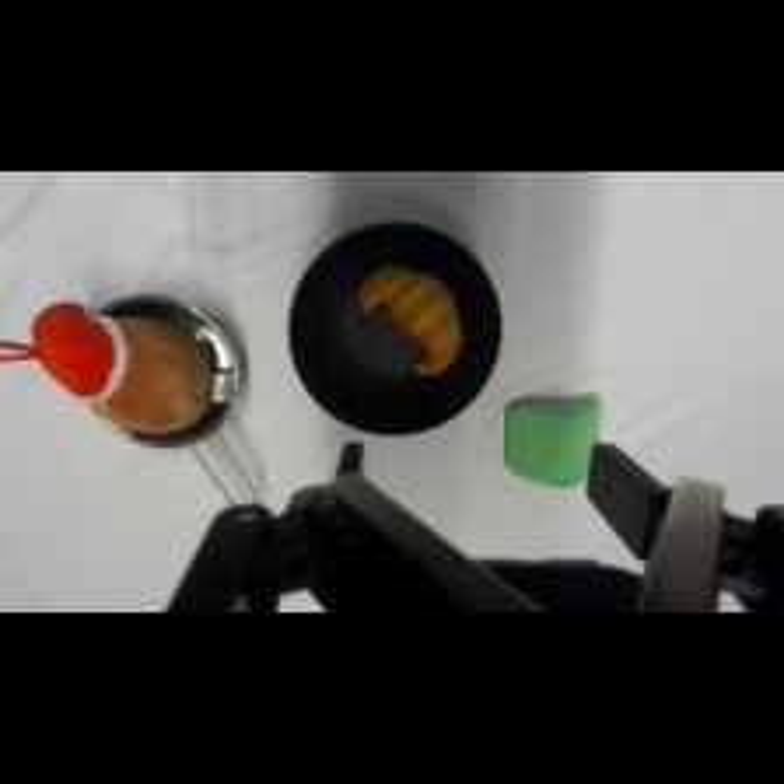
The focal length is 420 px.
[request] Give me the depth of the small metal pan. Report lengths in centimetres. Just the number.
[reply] 39.3
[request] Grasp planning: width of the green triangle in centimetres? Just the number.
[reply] 8.8
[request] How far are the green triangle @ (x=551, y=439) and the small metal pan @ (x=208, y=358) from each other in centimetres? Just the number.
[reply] 33.4
